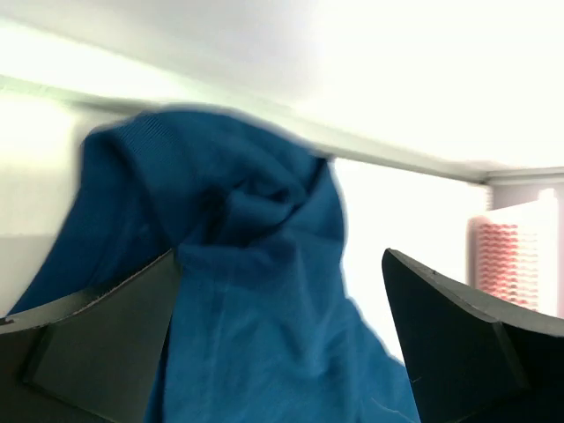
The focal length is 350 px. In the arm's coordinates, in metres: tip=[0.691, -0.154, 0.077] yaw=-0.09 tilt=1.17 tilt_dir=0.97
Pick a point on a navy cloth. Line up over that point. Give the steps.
Navy cloth: pixel (269, 345)
Going straight down, the gripper lands at: (227, 253)
Gap right in the image ~ 0.036 m
Gap up in the image ~ -0.055 m
Image right, in the arm's axes = (cos(yaw), sin(yaw)) = (cos(-0.09), sin(-0.09)) = (0.996, -0.090)
Image up, in the arm's axes = (-sin(yaw), cos(yaw)) = (0.090, 0.996)
Move = gap right * image right + gap up * image up = 0.036 * (0.996, -0.090) + (-0.055) * (0.090, 0.996) = (0.031, -0.058) m
Target = tip + move = (0.691, -0.154) + (0.031, -0.058) = (0.722, -0.212) m
Distance to move = sqrt(0.031**2 + (-0.058)**2) = 0.066 m
Already lined up (within 0.02 m)? 0.066 >= 0.02, so no
